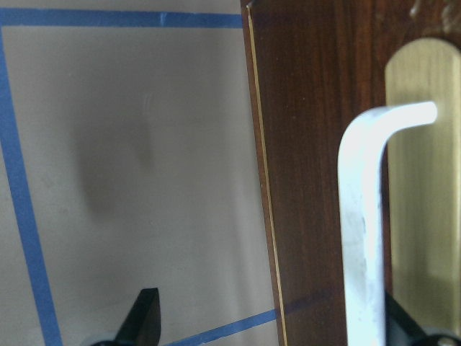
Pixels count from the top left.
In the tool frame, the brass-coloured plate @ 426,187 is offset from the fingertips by 2.3 inches to the right, 2.2 inches up and 1.3 inches back.
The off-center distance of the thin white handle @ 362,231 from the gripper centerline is 1.3 inches to the right.
